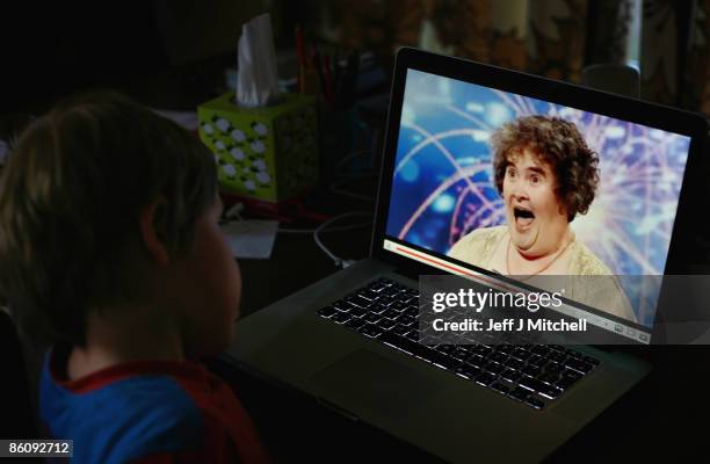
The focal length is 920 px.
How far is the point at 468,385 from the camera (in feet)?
3.42

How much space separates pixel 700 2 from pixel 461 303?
5.05ft

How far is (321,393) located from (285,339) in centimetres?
13

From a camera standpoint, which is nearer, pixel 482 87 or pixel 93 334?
pixel 93 334

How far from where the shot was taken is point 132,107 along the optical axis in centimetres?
80

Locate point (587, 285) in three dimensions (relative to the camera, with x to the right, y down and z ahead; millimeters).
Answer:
(280, 65, 1105)

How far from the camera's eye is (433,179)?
1.23 m

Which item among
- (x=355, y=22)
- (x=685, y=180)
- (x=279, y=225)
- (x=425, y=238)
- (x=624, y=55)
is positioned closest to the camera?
(x=685, y=180)

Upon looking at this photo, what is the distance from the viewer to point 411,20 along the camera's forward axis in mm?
2975

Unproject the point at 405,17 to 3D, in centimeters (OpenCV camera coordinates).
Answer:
(16, -70, 298)

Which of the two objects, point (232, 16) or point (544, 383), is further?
point (232, 16)

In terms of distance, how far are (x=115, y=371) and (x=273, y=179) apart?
722mm

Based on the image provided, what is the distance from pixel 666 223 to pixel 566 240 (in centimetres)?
13

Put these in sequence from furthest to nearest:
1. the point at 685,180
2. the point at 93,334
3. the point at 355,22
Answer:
the point at 355,22
the point at 685,180
the point at 93,334

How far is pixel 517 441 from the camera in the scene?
95cm

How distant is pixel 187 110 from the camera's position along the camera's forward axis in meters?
1.89

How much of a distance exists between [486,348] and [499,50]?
1.88m

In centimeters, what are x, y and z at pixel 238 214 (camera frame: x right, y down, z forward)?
(-19, -3, 152)

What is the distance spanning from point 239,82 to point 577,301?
2.26 ft

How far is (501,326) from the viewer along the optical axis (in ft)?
3.78

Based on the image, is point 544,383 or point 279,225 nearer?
point 544,383

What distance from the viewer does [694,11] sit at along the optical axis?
7.76 feet

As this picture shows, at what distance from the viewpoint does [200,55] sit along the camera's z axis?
8.47 ft
